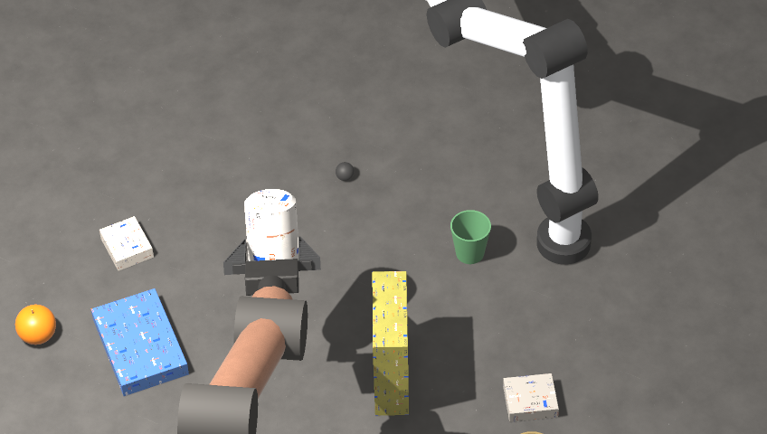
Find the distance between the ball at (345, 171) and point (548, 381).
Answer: roughly 2.0 feet
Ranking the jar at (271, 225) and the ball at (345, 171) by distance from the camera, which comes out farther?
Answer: The ball is further away.
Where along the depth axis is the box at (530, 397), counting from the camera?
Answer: The camera is 11.7 feet from the box at (530, 397).
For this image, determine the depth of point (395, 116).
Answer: Around 13.2 feet.
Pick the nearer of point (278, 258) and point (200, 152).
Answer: Point (278, 258) is nearer.
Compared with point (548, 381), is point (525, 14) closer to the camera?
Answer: no
